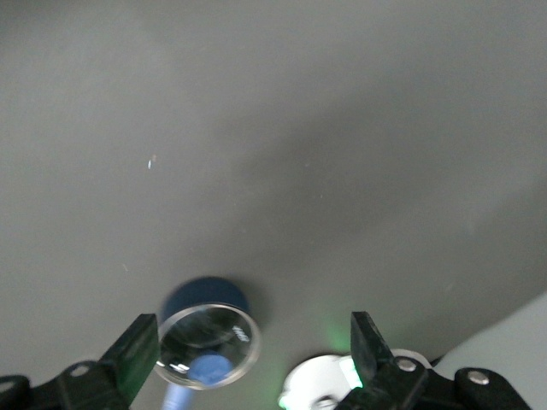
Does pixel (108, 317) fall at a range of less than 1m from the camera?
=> yep
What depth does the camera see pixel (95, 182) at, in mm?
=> 481mm
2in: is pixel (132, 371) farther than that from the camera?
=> yep
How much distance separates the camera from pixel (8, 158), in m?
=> 0.44m
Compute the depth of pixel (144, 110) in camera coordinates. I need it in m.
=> 0.46m
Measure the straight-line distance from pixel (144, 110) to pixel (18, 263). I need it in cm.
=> 30cm
